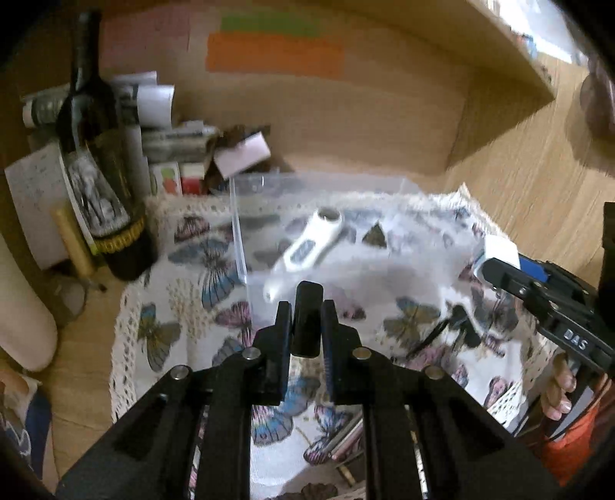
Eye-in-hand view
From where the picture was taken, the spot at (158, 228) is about 259 mm away.
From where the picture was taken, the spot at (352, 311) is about 230 mm away.
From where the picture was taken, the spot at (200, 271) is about 231 mm away.
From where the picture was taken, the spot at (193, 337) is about 180 mm away.
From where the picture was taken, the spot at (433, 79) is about 327 mm away.
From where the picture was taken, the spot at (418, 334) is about 214 mm away.
